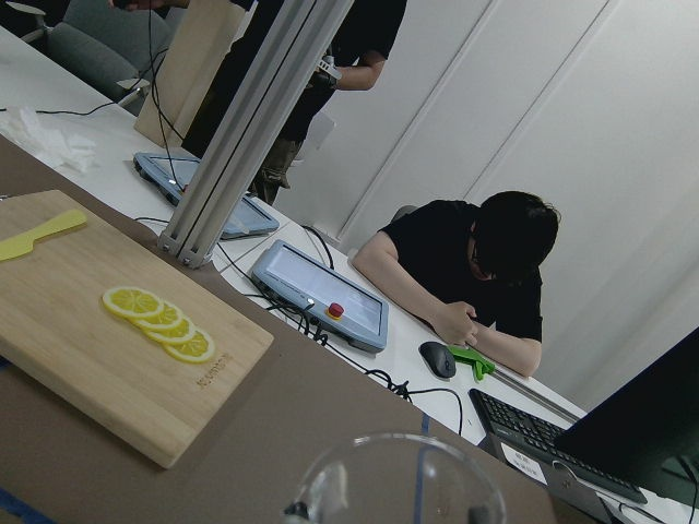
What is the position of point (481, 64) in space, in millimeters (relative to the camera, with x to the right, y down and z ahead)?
(596, -895, 2311)

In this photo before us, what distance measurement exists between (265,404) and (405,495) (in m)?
0.245

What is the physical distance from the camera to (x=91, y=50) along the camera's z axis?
2.204m

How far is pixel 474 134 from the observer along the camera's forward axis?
240.7 centimetres

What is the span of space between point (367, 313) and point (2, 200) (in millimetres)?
689

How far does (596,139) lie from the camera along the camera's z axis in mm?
2330

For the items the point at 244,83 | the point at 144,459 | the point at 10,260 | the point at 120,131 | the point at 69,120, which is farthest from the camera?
the point at 120,131

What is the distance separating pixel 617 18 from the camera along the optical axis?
2.175 metres

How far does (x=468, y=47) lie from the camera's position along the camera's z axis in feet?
7.511

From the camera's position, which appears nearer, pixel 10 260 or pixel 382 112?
pixel 10 260

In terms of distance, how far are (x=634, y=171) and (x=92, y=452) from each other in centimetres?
254.5

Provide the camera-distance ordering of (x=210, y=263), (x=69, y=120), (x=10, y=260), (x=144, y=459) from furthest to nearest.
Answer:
1. (x=69, y=120)
2. (x=210, y=263)
3. (x=10, y=260)
4. (x=144, y=459)

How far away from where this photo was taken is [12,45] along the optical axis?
4.267ft

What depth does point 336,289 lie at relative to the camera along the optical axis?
1.084m

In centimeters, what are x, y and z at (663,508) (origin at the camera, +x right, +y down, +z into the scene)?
(70.8, 56.2, 113.6)

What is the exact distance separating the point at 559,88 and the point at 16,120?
216.0 centimetres

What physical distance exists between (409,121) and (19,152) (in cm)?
196.9

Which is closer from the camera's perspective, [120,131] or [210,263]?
[210,263]

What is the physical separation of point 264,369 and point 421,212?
93.6cm

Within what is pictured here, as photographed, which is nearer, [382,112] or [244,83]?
[244,83]

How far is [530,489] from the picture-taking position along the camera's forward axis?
0.688 m

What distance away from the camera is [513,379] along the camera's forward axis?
127.2 centimetres

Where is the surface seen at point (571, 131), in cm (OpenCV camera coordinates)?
(102.2, -59.6, 233.5)
